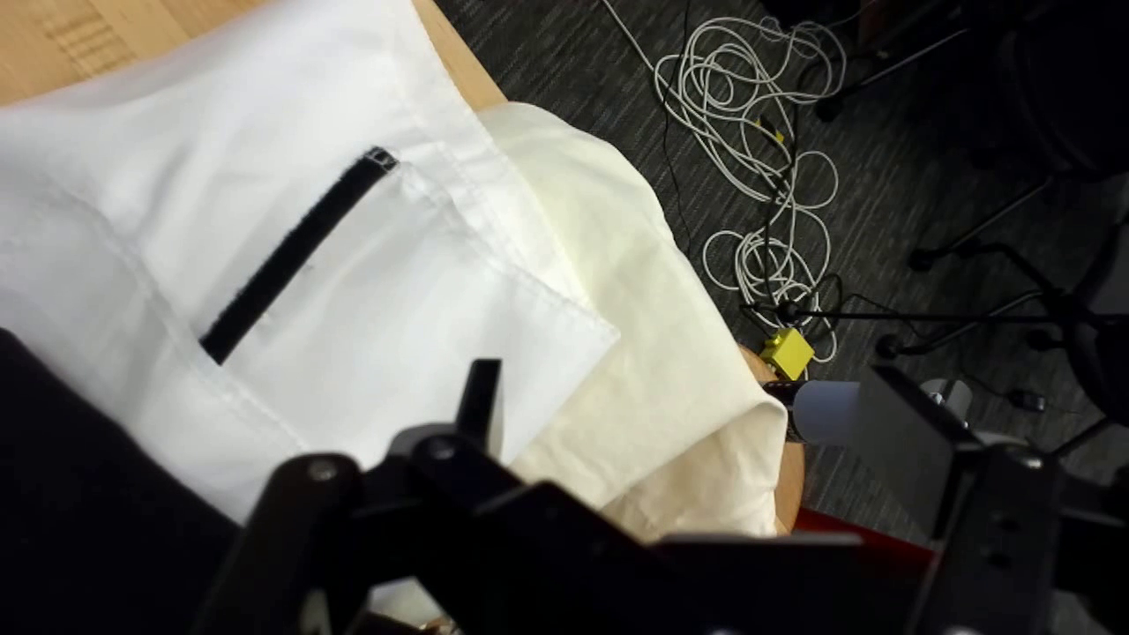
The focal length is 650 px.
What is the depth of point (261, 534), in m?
0.090
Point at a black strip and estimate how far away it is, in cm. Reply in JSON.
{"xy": [374, 164], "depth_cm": 23.4}
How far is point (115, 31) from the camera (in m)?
0.315
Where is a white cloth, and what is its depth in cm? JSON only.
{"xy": [170, 160], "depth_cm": 25.6}
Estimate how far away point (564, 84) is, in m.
1.429
